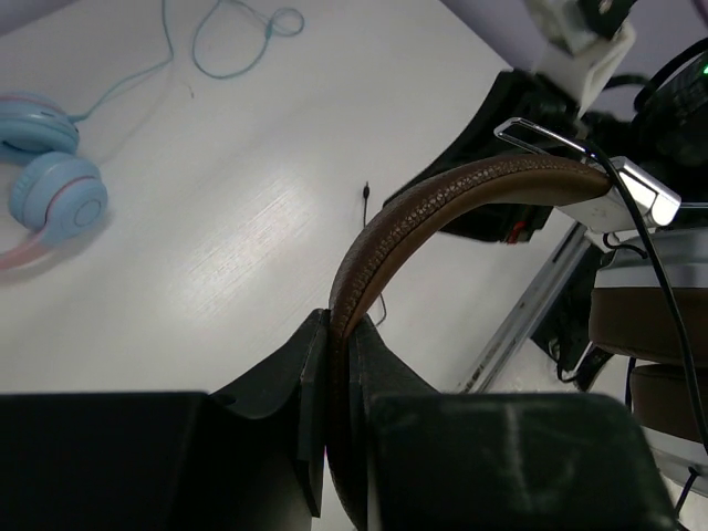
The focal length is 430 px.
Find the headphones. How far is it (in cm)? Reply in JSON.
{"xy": [60, 194], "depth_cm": 41.1}
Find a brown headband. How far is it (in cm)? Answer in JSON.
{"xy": [524, 179], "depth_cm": 12.6}
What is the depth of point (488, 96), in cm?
28.4
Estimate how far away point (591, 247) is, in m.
0.633
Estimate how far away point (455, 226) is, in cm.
30.9
